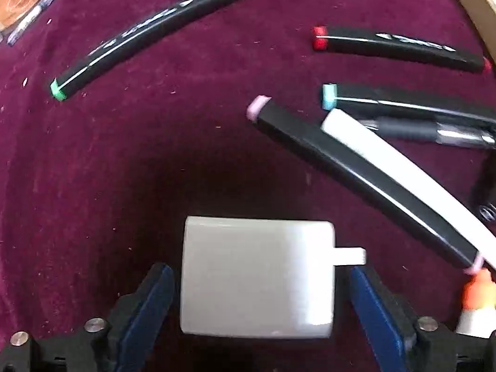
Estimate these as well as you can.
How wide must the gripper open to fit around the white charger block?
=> Close to 5.8 cm.
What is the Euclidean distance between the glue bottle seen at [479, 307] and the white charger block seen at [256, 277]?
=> Roughly 11.8 cm.
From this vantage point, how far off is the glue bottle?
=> The glue bottle sits about 10.8 cm away.
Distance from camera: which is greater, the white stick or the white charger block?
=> The white stick, I'd say.
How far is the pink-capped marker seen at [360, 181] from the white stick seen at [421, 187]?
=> Roughly 3.4 cm in a straight line.
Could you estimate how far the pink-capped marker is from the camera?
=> Its depth is about 12.8 cm.
